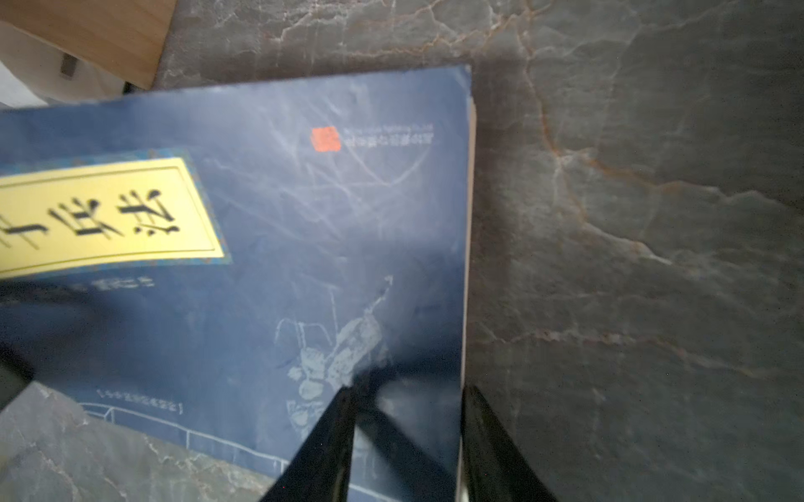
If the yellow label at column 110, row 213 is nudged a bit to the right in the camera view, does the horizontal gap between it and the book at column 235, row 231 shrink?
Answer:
yes
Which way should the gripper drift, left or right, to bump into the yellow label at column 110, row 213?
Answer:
left
